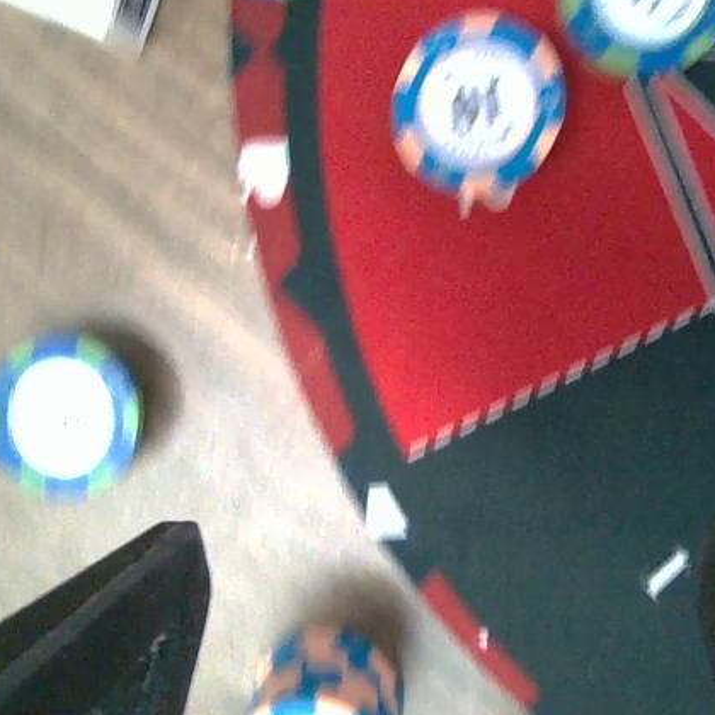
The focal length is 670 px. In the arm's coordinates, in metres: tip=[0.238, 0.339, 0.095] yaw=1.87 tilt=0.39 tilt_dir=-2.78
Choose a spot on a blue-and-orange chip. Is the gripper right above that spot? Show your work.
Blue-and-orange chip: at (475, 97)
Where the gripper would land: (459, 436)
Offset right in the picture ≈ 0.005 m
Offset up in the picture ≈ 0.084 m
Picture right, in the arm's axes = (cos(yaw), sin(yaw)) = (cos(1.87), sin(1.87)) = (-0.295, 0.956)
Picture up, in the arm's axes = (-sin(yaw), cos(yaw)) = (-0.956, -0.295)
Move = offset right × picture right + offset up × picture up = 0.005 × (-0.295, 0.956) + 0.084 × (-0.956, -0.295) = (-0.082, -0.020) m
Target = tip + move = (0.238, 0.339) + (-0.082, -0.020) = (0.156, 0.319) m
Distance to move = √((-0.082)² + (-0.020)²) = 0.084 m
Lined up (within 0.02 m)? 0.084 ≥ 0.02, so no
